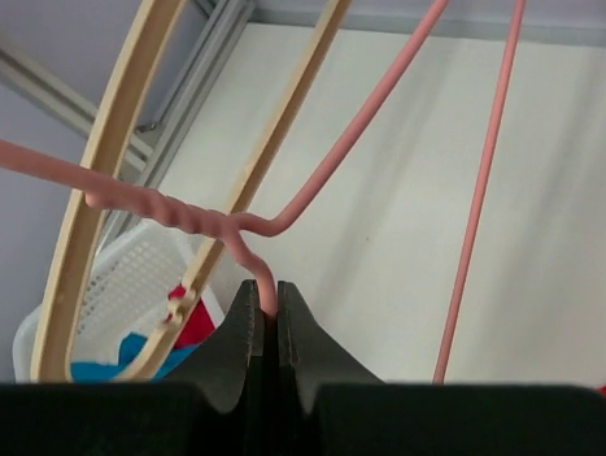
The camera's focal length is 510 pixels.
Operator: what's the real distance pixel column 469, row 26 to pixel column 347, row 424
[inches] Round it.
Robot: 27 inches
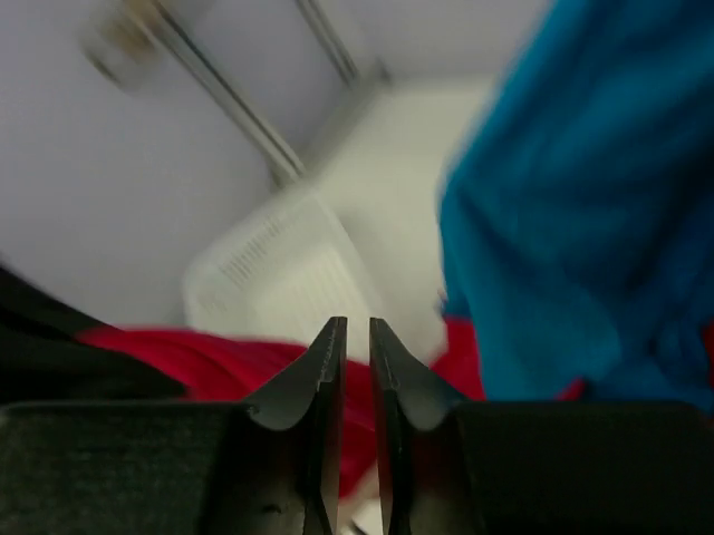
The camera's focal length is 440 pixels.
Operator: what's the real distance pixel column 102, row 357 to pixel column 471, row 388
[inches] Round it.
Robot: 14 inches
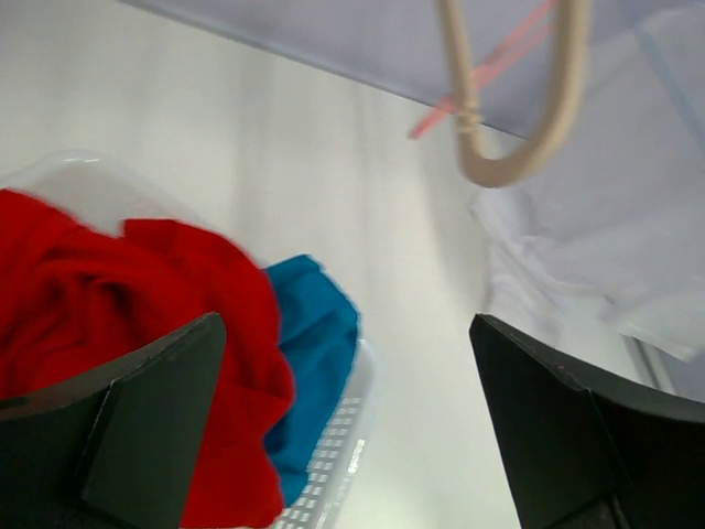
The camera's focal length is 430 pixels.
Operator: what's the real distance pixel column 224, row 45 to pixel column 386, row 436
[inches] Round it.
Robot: 24 inches
